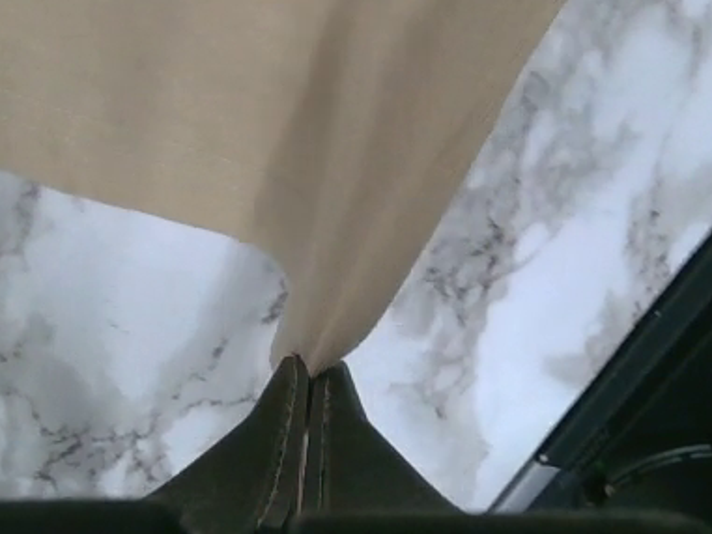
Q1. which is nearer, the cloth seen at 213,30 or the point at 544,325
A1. The cloth seen at 213,30.

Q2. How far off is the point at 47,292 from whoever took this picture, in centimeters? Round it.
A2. 20 centimeters.

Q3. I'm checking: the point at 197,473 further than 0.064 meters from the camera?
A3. Yes.

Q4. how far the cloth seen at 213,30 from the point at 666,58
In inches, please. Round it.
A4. 4 inches.

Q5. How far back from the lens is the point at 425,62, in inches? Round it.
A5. 6 inches.

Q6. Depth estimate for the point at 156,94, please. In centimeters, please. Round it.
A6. 17 centimeters.

